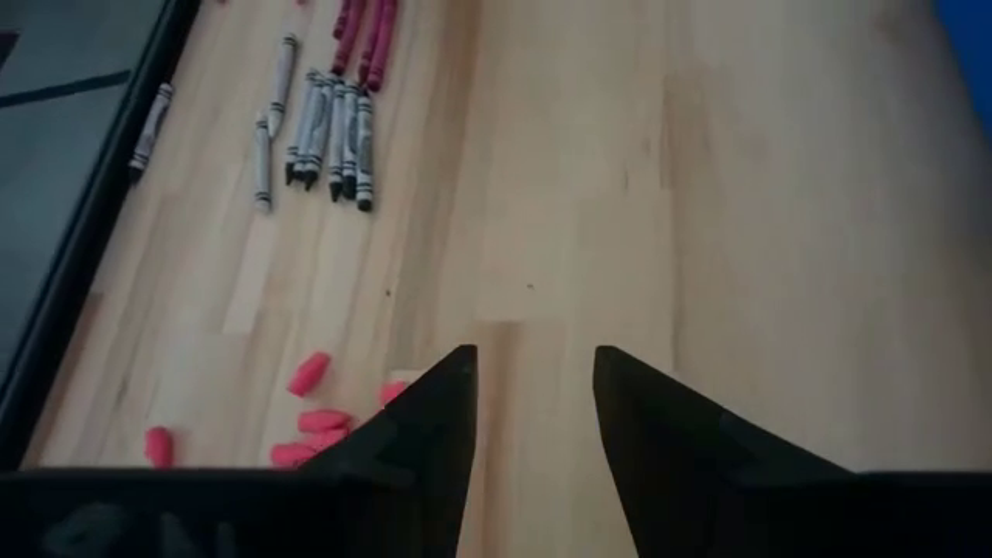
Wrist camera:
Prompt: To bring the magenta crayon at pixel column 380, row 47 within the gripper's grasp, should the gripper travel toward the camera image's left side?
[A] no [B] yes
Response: B

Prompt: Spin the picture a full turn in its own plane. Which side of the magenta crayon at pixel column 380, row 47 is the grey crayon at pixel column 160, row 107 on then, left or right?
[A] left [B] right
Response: A

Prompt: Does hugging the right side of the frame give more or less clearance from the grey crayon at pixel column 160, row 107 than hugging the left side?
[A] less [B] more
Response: B

